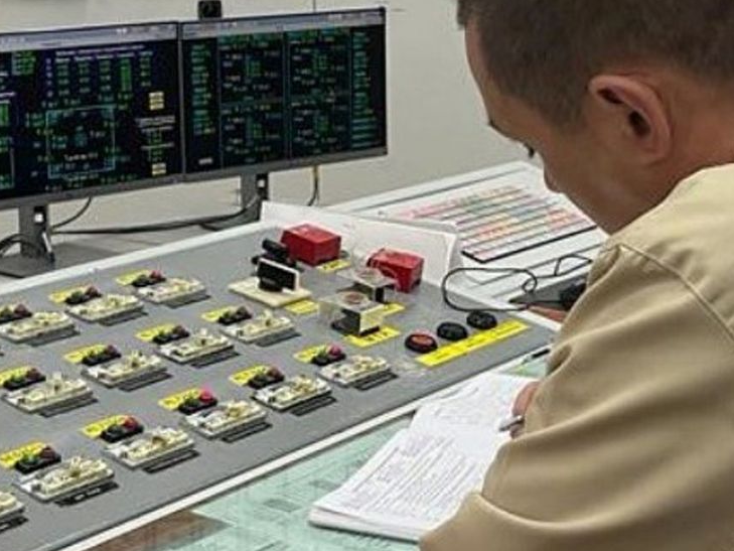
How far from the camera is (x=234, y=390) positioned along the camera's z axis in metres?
1.88

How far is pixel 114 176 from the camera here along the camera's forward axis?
11.0 feet

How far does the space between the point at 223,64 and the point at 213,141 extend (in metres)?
0.16

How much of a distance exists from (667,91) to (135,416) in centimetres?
83

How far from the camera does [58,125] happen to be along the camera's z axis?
3.24 m

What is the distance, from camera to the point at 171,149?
11.2ft

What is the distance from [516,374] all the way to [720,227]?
1.01 meters

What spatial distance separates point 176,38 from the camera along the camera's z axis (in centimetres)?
340

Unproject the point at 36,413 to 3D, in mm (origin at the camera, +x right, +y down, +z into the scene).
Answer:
(-358, 150, 1761)

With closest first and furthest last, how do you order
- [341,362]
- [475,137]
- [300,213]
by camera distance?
[341,362], [300,213], [475,137]

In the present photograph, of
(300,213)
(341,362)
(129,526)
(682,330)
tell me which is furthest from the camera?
(300,213)

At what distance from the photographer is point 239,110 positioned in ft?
11.6

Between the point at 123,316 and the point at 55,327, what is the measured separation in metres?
0.10

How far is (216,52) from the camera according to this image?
3464 mm

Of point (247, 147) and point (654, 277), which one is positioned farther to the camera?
point (247, 147)

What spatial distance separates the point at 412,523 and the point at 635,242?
0.58 metres

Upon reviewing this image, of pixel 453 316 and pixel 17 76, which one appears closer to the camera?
pixel 453 316

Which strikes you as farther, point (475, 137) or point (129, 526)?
point (475, 137)

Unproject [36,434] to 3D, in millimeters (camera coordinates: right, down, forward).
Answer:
(-349, 168, 1715)

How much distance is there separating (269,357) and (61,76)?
140 cm

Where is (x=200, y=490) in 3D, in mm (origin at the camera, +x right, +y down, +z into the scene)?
(-167, 215, 1634)

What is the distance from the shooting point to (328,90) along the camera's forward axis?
367 centimetres

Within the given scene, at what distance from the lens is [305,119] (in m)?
3.65
